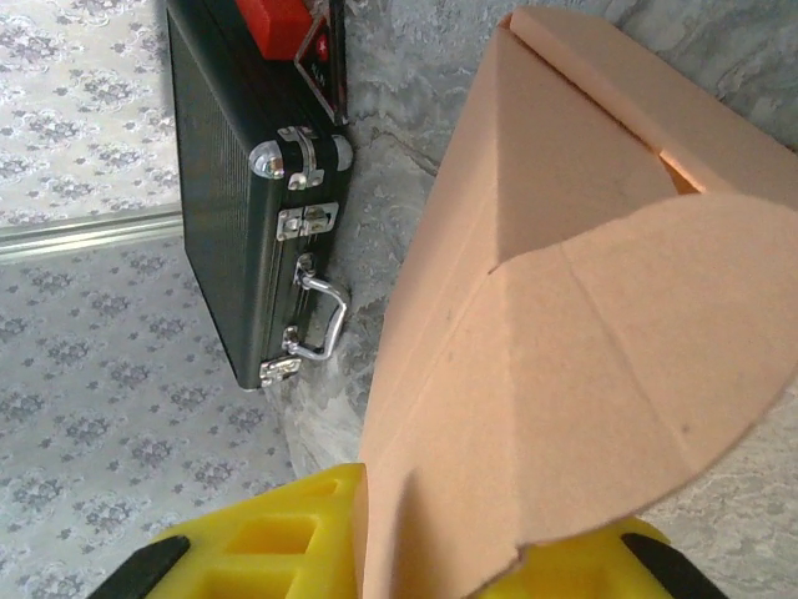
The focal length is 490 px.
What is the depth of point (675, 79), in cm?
13.5
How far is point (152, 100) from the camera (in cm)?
61.2
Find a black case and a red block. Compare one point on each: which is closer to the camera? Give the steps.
Black case: pixel (264, 156), depth ≈ 27.3 cm
Red block: pixel (278, 24), depth ≈ 30.3 cm
Compare the depths: 27.3 < 30.3
Closer to the camera: black case
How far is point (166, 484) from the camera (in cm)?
64.7
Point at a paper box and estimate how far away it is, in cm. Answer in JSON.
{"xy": [591, 331], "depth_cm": 5.4}
